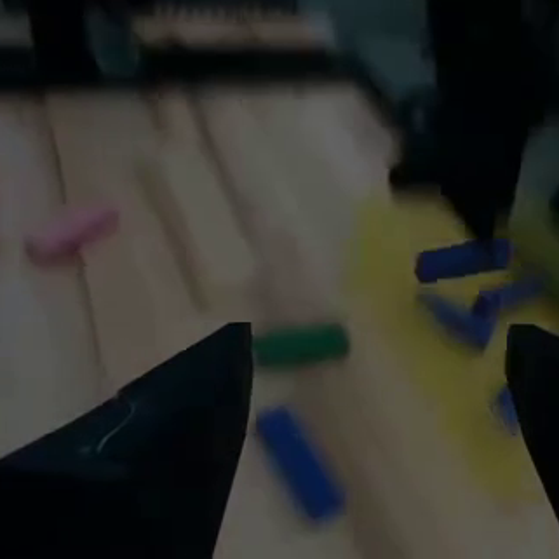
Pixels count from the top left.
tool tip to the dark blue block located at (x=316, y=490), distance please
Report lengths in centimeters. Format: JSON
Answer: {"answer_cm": 27}
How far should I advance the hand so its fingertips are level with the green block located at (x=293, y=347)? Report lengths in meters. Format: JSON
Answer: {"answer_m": 0.27}
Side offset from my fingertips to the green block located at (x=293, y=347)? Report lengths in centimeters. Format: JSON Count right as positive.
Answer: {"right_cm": -4}
